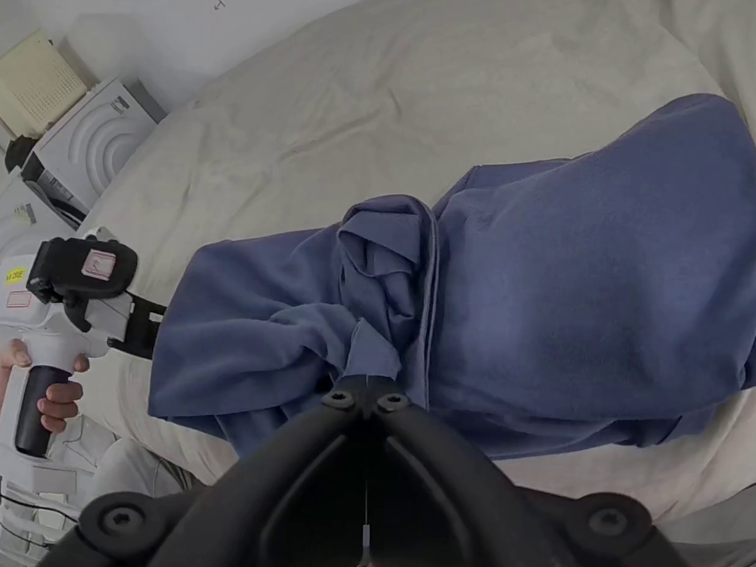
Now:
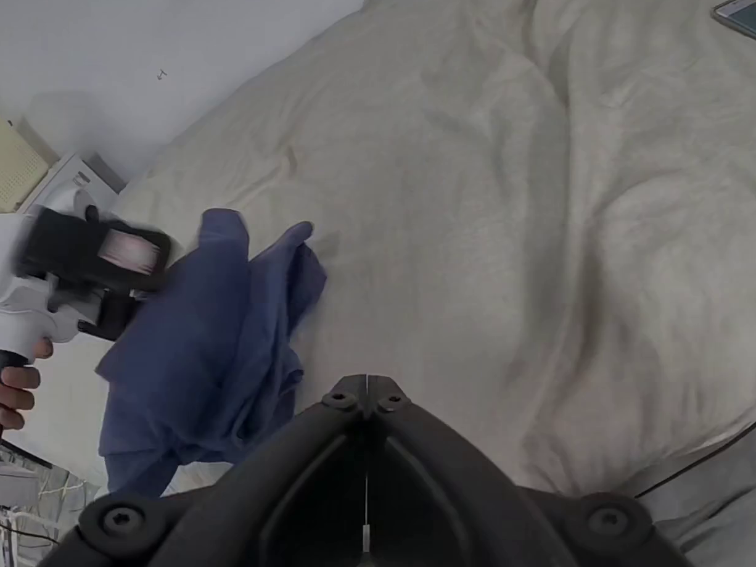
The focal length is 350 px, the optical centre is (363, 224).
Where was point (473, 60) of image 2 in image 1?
[624, 36]
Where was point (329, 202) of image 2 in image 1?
[455, 155]
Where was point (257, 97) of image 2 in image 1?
[330, 36]
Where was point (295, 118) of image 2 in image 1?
[389, 60]
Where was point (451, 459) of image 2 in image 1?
on the gripper
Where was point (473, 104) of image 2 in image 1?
[636, 82]
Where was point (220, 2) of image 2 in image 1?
out of view
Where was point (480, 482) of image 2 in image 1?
on the gripper
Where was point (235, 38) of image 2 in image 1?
out of view
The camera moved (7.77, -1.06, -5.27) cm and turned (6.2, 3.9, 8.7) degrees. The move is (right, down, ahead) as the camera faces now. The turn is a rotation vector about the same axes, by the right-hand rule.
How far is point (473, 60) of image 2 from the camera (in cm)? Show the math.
Same point in image 1: (624, 36)
Lens distortion: too large to triangulate
Depth ≈ 30.4 cm
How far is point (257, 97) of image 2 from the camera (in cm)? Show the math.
Same point in image 1: (330, 36)
Lens distortion: too large to triangulate
Depth ≈ 78.2 cm
